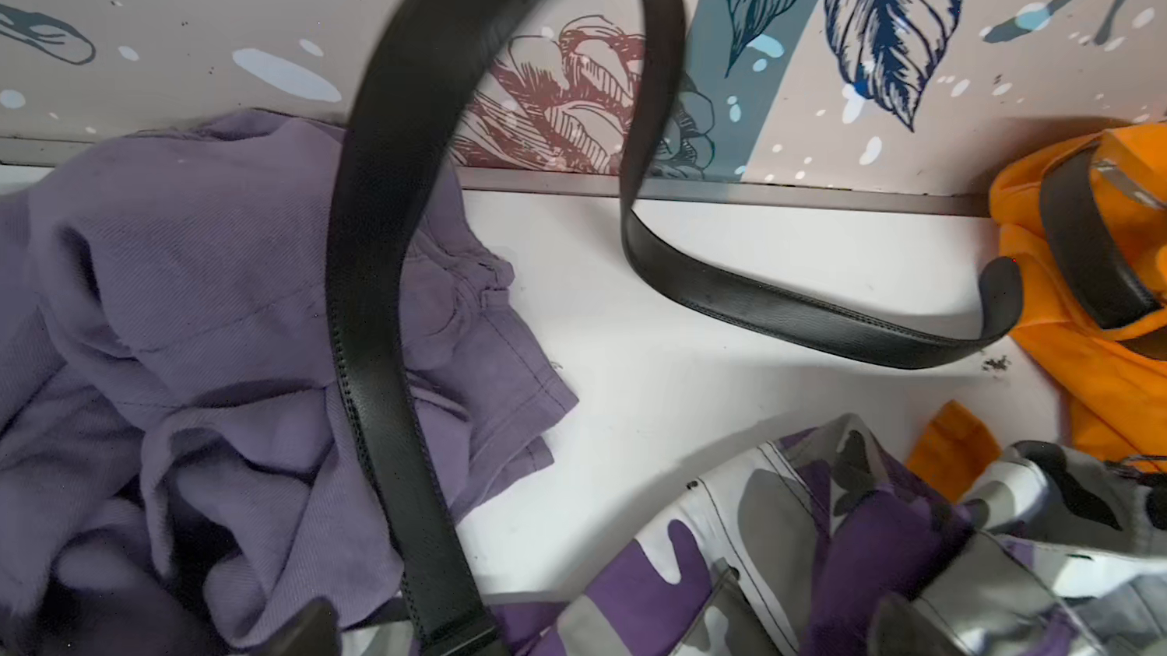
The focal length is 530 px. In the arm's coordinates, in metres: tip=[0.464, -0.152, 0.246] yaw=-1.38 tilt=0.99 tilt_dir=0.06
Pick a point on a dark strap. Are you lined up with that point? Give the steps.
Dark strap: pixel (1100, 277)
Going straight down, the gripper lands at: (528, 629)
Gap right in the image ≈ 0.378 m
Gap up in the image ≈ 0.199 m
Image right, in the arm's axes = (cos(yaw), sin(yaw)) = (cos(-1.38), sin(-1.38)) = (0.190, -0.982)
Image up, in the arm's axes = (-sin(yaw), cos(yaw)) = (0.982, 0.190)
Move = gap right * image right + gap up * image up = 0.378 * (0.190, -0.982) + 0.199 * (0.982, 0.190) = (0.267, -0.333) m
New position = tip + move = (0.464, -0.152) + (0.267, -0.333) = (0.731, -0.485) m
Length of the move = sqrt(0.267^2 + (-0.333)^2) = 0.427 m
Lined up (within 0.02 m)? 0.427 >= 0.02, so no
